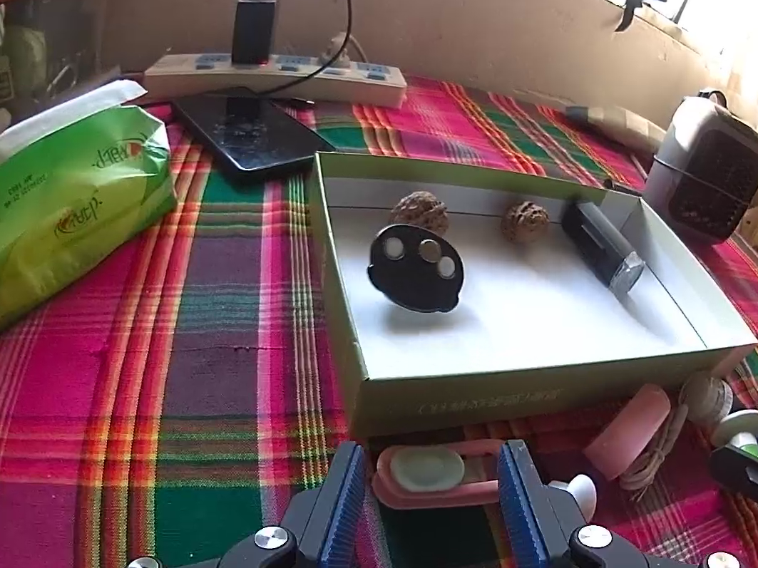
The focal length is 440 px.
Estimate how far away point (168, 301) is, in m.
0.168
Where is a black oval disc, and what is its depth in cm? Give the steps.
Pixel: (417, 267)
Endpoints: (369, 256), (462, 281)
Span in the image = √((462 − 369)² + (281 − 256)²) = 96 px
Actual span ≈ 4.4 cm
Distance = focal length × actual span / span in the image = 440 × 4.4 / 96 = 20.2 cm
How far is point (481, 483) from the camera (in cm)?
13.7
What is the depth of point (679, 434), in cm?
18.3
